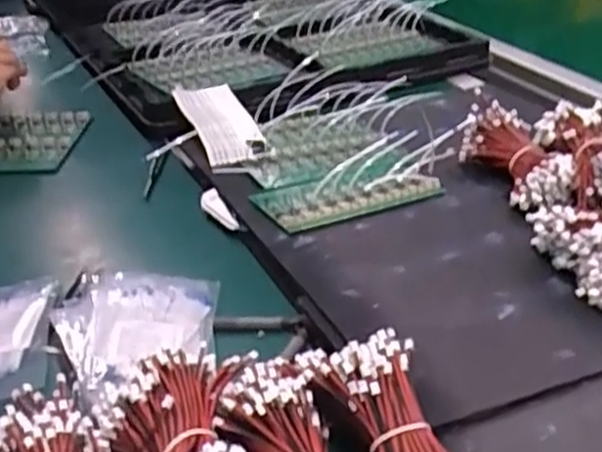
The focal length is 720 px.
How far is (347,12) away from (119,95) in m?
0.41

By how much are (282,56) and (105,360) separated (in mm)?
668

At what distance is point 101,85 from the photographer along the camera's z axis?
944 mm

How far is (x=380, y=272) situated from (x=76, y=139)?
422mm

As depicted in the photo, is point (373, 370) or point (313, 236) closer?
point (373, 370)

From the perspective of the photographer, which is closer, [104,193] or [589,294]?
[589,294]

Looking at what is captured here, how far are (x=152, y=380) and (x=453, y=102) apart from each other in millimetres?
624

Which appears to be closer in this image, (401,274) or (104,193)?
(401,274)

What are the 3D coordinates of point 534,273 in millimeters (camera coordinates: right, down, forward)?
(205, 42, 639)

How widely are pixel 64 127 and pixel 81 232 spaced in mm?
209

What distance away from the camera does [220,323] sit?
23.83 inches

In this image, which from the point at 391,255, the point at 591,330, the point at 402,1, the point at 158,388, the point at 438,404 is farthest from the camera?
the point at 402,1

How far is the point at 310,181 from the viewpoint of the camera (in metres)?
0.75

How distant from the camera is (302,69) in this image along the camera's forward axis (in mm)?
881

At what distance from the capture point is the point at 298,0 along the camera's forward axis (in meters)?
1.41

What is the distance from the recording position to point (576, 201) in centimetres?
68.8

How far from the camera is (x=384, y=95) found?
0.84 meters

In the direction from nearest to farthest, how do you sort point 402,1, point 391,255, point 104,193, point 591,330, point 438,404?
point 438,404, point 591,330, point 391,255, point 104,193, point 402,1

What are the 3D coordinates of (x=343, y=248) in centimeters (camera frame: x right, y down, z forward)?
(3.9, 2.1, 65.7)

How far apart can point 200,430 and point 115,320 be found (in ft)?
0.60

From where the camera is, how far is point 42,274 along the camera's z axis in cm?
65.7

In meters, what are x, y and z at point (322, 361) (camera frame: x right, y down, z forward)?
(0.014, 0.091, 0.485)

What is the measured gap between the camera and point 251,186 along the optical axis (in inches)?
30.12
